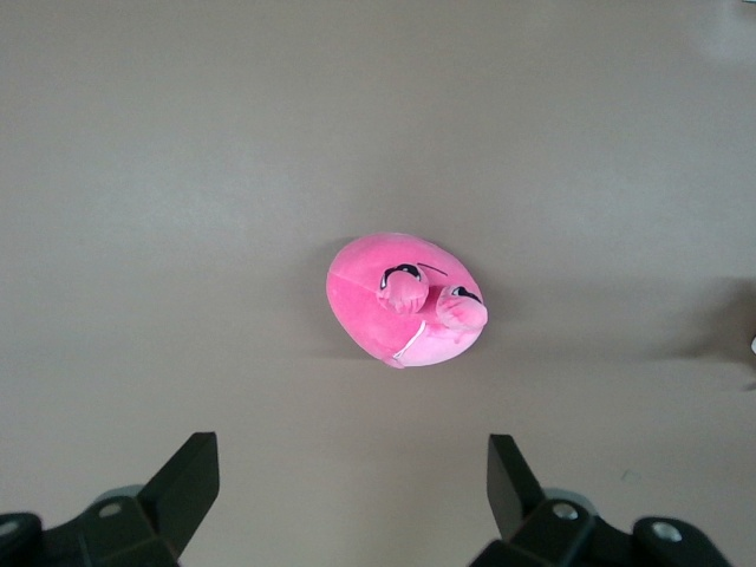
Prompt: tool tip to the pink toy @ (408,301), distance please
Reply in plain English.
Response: The pink toy @ (408,301) sits 27 centimetres from the gripper's fingertips.

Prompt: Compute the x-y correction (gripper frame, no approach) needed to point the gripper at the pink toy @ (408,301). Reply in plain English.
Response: The in-plane displacement from the gripper axis to the pink toy @ (408,301) amounts to 3 centimetres to the right and 3 centimetres up.

